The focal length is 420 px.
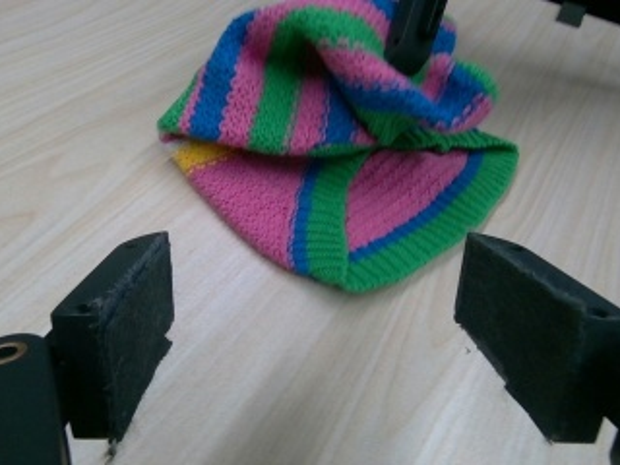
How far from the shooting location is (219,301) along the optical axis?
0.541ft

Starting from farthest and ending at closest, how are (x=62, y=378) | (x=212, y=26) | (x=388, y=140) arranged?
(x=212, y=26), (x=388, y=140), (x=62, y=378)

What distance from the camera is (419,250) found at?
192 millimetres

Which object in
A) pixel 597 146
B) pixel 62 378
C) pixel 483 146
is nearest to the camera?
pixel 62 378

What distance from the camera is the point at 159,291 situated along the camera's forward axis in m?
0.09

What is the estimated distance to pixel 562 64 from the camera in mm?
335

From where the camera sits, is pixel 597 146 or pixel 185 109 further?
pixel 597 146

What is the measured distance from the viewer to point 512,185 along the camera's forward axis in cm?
23.7

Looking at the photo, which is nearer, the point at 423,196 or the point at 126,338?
the point at 126,338

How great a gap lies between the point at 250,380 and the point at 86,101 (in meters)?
0.18

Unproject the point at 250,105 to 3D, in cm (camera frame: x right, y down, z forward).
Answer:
(-2.8, -5.9, 19.5)

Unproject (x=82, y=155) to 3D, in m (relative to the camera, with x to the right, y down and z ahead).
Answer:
(-0.113, -0.038, 0.200)

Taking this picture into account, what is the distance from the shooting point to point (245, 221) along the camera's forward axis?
0.610 ft

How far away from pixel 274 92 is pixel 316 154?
0.116 ft

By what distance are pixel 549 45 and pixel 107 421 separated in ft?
1.33

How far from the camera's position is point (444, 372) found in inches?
6.41

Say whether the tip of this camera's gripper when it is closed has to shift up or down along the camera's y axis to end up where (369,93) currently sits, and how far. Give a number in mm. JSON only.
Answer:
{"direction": "up", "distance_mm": 67}

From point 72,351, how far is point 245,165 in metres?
0.15

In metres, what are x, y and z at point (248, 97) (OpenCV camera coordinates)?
(-0.029, -0.063, 0.195)

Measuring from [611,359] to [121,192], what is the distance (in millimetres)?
186

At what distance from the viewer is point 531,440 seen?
0.15m

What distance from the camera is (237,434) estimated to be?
137mm

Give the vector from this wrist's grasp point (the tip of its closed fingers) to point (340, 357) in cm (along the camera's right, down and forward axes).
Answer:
(1.0, 4.0, 4.6)

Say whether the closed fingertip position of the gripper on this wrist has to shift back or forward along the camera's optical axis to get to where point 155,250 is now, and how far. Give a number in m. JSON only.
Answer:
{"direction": "back", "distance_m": 0.026}

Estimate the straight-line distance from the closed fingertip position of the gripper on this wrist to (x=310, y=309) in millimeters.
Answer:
61

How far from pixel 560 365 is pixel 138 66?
26.4 centimetres

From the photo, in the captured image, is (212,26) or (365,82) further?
(212,26)
